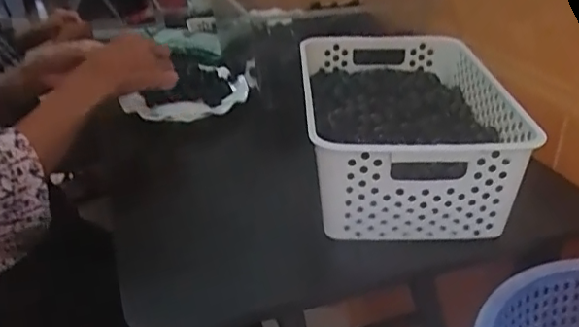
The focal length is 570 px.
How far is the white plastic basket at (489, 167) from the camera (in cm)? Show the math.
Opposite edges: (307, 134), (545, 134)
Actual size ~ 27.5 cm
Size in pixels = 545 - 307 = 238 px
Distance = focal length * actual size / size in pixels = 570 * 27.5 / 238 = 65.9 cm
